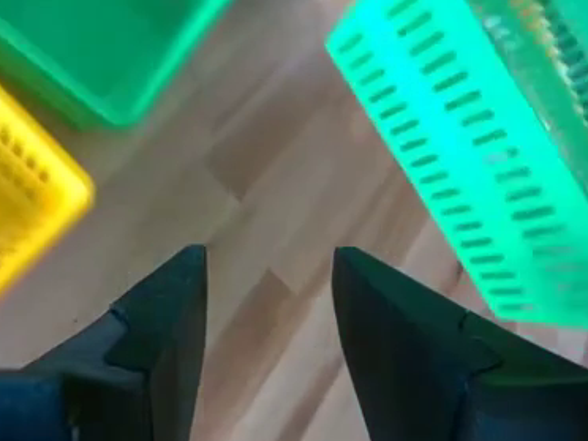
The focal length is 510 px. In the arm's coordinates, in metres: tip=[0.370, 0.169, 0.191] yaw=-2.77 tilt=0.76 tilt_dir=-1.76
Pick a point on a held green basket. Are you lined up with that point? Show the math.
Held green basket: pixel (514, 162)
Spot straight below the gripper: (86, 307)
Error right in the picture ~ 0.100 m
Error up in the picture ~ 0.042 m
Picture right, in the arm's axes = (cos(yaw), sin(yaw)) = (cos(-2.77), sin(-2.77)) = (-0.932, -0.363)
Picture up, in the arm's axes = (-sin(yaw), cos(yaw)) = (0.363, -0.932)
Move = error right * picture right + error up * picture up = 0.100 * (-0.932, -0.363) + 0.042 * (0.363, -0.932) = (-0.078, -0.075) m
Target = tip + move = (0.370, 0.169) + (-0.078, -0.075) = (0.292, 0.094) m
Length of the move = sqrt((-0.078)**2 + (-0.075)**2) = 0.108 m
Lined up (within 0.02 m)? 0.108 >= 0.02, so no
